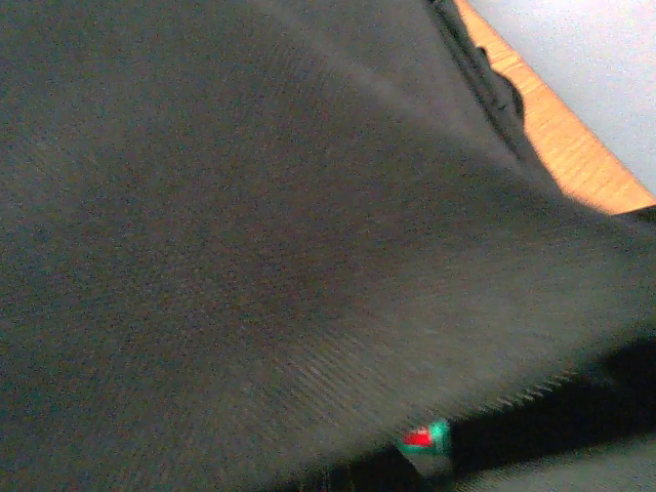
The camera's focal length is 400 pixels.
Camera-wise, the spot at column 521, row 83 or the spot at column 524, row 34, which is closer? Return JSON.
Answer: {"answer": "spot at column 521, row 83"}
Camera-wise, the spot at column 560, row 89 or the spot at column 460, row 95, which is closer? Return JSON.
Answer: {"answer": "spot at column 460, row 95"}
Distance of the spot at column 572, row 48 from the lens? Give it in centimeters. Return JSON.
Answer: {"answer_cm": 41.7}
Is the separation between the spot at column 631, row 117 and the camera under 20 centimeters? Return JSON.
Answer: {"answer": false}
